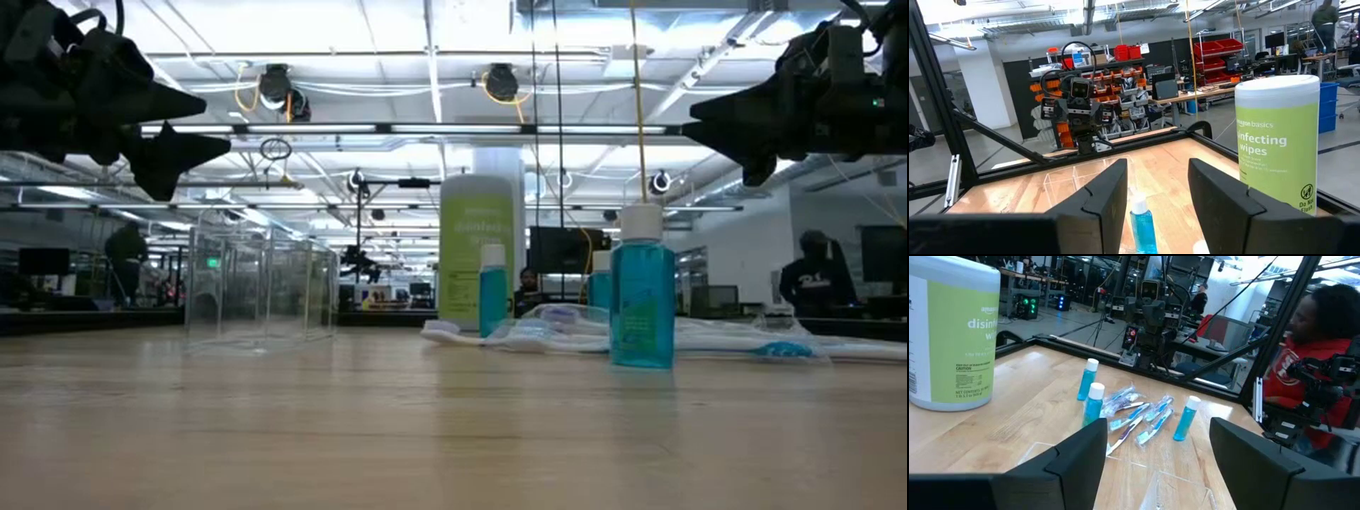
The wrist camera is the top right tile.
The lateral offset of the canister located at x=1276, y=137 from the gripper fingertips is 18 centimetres to the right.
The gripper's remaining advance to be level with the canister located at x=1276, y=137 is 18 centimetres.
